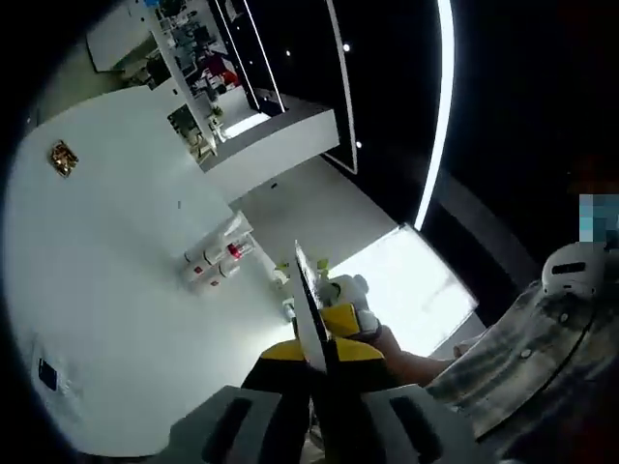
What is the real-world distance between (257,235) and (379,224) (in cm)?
192.1

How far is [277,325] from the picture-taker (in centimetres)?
81.1

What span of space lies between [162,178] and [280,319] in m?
0.782

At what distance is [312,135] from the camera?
2.762 meters

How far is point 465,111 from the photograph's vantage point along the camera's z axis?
117.2cm

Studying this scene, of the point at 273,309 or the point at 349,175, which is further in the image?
the point at 349,175

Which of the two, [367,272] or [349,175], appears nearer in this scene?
[367,272]

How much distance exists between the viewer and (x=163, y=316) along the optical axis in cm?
23.7

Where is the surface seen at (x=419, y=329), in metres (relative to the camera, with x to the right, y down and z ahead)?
(1.314, 1.108, 2.261)

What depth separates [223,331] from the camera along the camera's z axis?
39.3 centimetres

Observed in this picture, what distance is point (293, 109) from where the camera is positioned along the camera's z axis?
279.3cm

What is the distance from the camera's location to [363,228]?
9.971 ft

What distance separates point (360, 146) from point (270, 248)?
2108 mm

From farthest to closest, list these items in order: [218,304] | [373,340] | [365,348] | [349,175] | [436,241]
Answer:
[349,175], [436,241], [218,304], [373,340], [365,348]

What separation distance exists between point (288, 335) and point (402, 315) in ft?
6.629

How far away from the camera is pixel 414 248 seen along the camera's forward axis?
2.768 meters

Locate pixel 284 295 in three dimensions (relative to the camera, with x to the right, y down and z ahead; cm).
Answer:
(-20.6, 31.6, 122.1)
